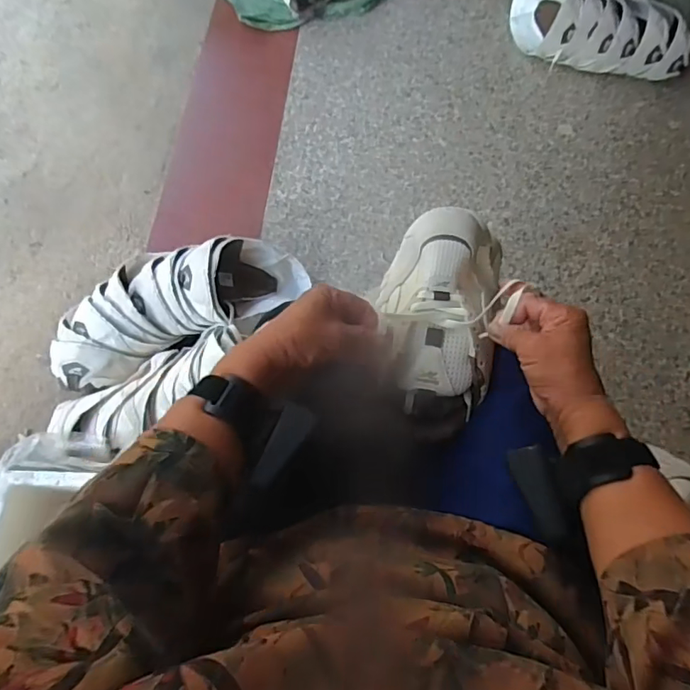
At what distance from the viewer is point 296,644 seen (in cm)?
23.9

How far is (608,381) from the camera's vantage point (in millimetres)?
932

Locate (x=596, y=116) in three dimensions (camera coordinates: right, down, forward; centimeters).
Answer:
(57.3, -52.0, 114.5)

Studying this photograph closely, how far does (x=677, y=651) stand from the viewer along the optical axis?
27.8cm

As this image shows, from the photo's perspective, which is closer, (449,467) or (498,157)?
(449,467)

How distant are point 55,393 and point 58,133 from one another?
63.7 cm

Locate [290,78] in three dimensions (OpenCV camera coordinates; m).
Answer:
(-0.124, -0.613, 1.171)

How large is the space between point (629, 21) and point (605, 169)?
33.2 centimetres

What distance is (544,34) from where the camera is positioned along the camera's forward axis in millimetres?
1174

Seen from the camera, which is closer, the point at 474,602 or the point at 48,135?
the point at 474,602

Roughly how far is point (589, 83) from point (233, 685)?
4.555 feet

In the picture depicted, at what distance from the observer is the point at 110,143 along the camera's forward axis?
113.3cm

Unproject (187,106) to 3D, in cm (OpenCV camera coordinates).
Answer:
(-34.7, -52.9, 113.2)

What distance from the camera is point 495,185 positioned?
107.5 centimetres

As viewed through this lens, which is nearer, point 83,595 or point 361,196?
point 83,595

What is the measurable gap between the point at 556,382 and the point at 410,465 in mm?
162

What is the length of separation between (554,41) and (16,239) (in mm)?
1248

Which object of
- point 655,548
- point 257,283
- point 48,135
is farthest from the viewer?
point 48,135

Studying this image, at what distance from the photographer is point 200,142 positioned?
1.103 m

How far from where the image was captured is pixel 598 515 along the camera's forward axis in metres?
0.352

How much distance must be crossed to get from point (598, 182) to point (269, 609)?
109.8 cm

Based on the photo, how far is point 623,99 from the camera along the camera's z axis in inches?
46.09

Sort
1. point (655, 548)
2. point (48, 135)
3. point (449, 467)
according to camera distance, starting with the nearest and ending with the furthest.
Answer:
point (655, 548) → point (449, 467) → point (48, 135)
